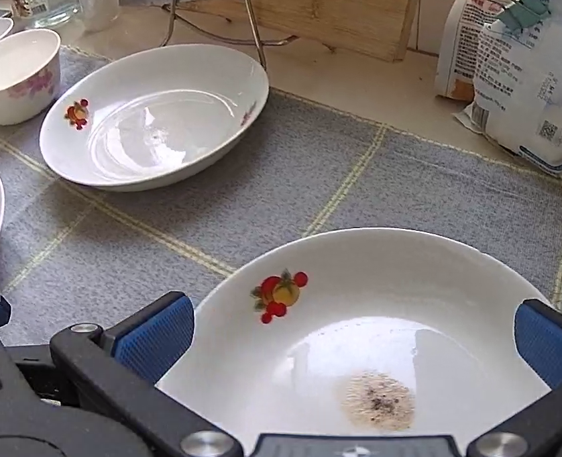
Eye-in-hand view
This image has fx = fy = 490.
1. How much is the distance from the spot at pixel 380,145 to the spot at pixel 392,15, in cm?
9 cm
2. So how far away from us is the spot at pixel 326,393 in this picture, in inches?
9 in
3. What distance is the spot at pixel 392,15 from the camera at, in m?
0.31 m
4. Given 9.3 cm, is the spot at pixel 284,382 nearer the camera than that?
No
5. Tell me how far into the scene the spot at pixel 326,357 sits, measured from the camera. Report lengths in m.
0.24 m
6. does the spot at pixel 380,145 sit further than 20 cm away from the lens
Yes
